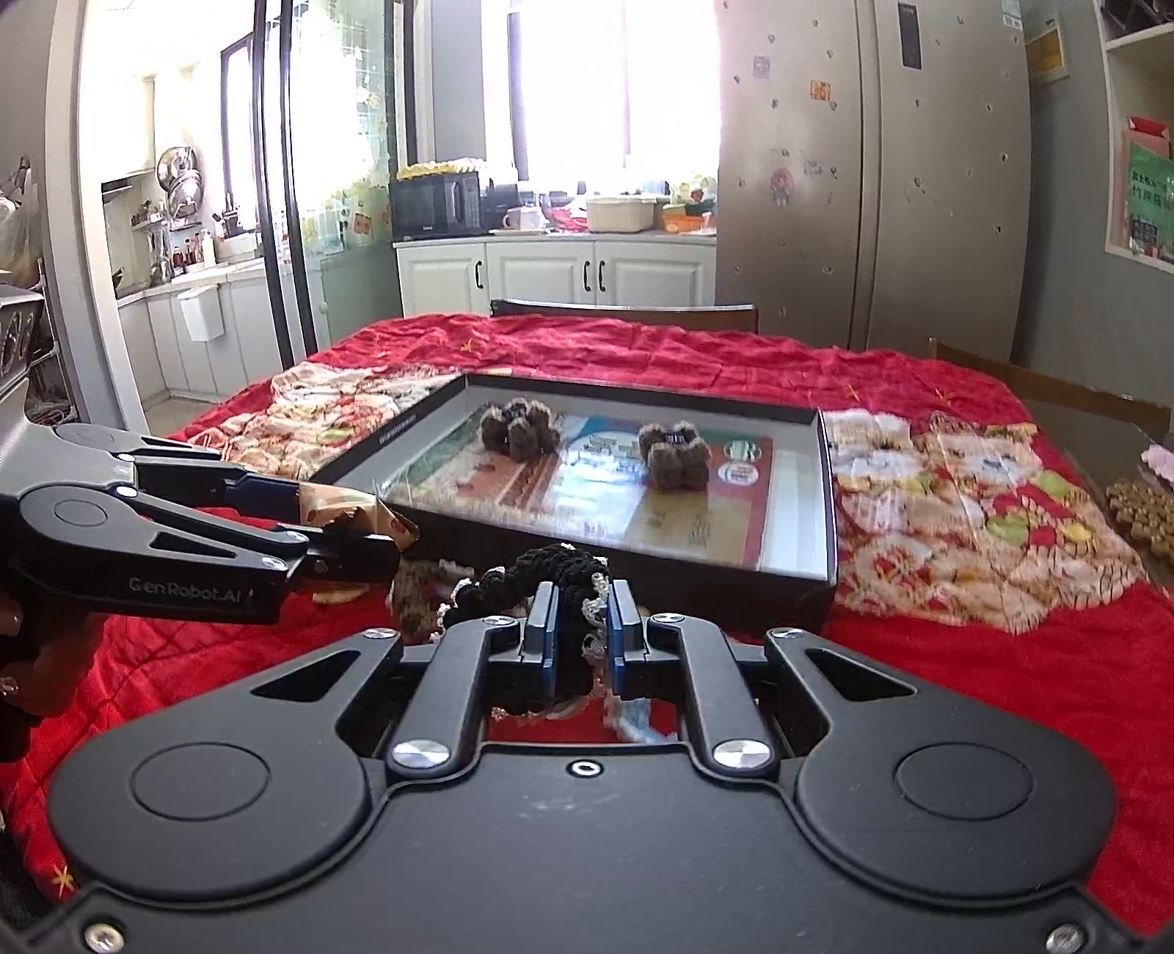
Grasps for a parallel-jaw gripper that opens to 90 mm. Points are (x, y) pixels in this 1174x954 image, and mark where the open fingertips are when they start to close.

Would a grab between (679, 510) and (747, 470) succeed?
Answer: No

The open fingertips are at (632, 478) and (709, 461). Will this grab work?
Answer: Yes

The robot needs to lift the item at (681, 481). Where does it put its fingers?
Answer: [[627, 478], [715, 462]]

